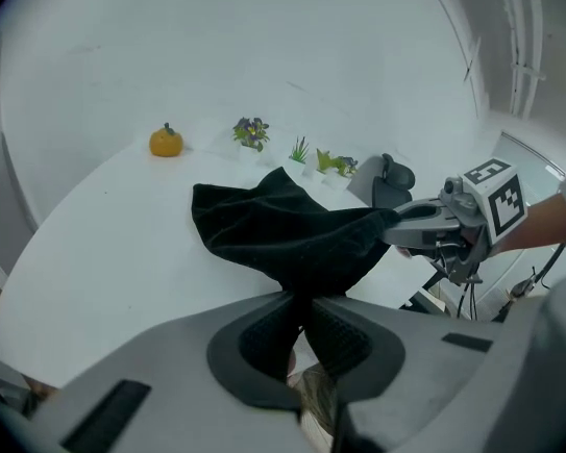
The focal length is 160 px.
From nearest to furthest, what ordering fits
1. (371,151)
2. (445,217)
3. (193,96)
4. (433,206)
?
1. (445,217)
2. (433,206)
3. (193,96)
4. (371,151)

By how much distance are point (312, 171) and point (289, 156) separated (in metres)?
0.159

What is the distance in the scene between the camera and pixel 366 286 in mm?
254

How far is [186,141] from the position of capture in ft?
1.494

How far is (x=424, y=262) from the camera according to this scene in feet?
1.312

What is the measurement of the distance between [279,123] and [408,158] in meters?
0.938

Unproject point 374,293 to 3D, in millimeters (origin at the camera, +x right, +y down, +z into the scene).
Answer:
(161, 123, 245)

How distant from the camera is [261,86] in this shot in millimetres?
409

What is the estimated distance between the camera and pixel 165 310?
136 millimetres

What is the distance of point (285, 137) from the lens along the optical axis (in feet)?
1.822

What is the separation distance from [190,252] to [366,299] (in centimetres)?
27.8

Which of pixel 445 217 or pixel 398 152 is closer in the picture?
pixel 445 217

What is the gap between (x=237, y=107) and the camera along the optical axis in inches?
17.20

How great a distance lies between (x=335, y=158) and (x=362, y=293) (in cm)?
53.4

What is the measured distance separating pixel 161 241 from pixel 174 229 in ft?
0.096

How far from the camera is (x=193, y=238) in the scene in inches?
8.69

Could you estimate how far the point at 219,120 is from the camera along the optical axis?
0.447m

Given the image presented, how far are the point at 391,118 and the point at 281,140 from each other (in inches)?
24.37

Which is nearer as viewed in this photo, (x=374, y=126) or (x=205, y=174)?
(x=205, y=174)

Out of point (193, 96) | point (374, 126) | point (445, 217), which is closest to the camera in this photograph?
point (445, 217)

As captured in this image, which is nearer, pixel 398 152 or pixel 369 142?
pixel 369 142

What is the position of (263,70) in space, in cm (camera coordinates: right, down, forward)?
(-7.8, -50.0, 37.3)

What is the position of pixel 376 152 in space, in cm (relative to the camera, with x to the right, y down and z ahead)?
(51.7, -41.0, 72.5)
